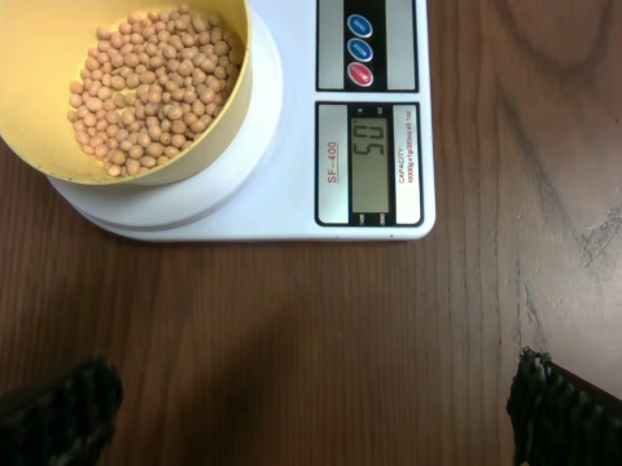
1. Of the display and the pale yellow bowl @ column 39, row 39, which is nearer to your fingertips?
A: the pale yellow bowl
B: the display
B
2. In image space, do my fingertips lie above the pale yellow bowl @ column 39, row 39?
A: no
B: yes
A
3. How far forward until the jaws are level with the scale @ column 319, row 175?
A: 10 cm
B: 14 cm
B
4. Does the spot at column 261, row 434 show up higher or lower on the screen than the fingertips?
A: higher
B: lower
B
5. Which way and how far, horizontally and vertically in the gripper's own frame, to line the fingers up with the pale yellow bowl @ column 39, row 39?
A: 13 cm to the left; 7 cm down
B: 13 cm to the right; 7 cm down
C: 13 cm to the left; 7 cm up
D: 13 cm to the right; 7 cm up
C
